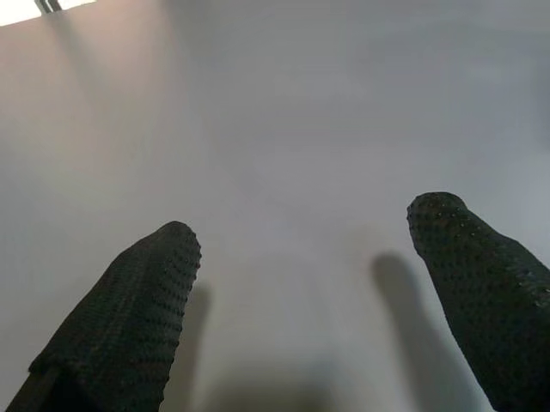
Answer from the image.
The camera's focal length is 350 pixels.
Prompt: Judging from the image, how far is point x=8, y=362 from point x=414, y=293 in cm?
Response: 14.4 cm.

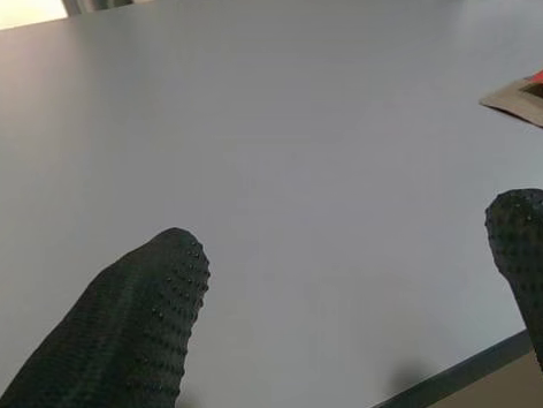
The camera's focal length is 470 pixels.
Prompt: Judging from the image, how far is point x=120, y=346 from point x=385, y=150 in cm?
Response: 20.5 cm.

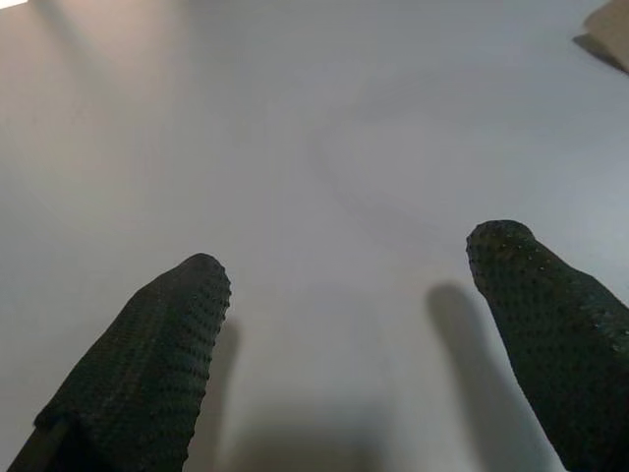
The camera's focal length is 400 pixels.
Prompt: Judging from the image, how far is point x=528, y=398 from point x=178, y=306 in cm?
Response: 6.7 cm.

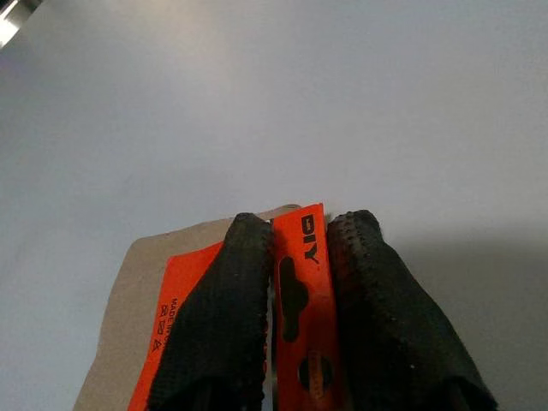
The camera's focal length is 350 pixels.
Prompt: Judging from the image, how far is point x=49, y=377 from point x=519, y=370 in cm?
Response: 15.0 cm.

